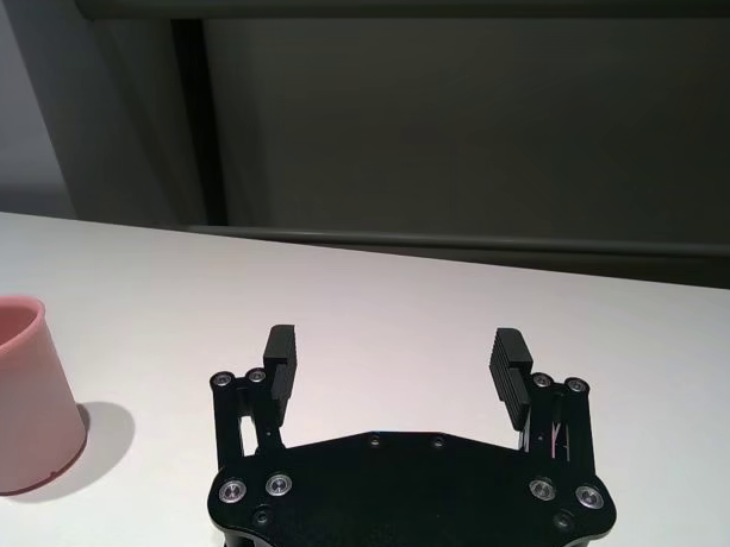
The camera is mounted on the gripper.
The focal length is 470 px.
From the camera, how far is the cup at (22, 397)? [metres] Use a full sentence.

The camera is separated from the cup at (22, 397) by 0.222m.

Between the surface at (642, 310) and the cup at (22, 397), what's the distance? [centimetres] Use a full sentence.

distance from the surface at (642, 310) to the cup at (22, 397) is roughly 42.7cm

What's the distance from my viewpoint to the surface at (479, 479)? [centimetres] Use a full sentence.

The depth of the surface at (479, 479) is 10.6cm.

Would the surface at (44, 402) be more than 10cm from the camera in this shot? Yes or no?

yes

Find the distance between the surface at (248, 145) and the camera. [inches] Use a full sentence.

The range from the camera to the surface at (248, 145) is 36.9in.

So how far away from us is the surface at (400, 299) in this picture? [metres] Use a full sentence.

The camera is separated from the surface at (400, 299) by 0.400m.

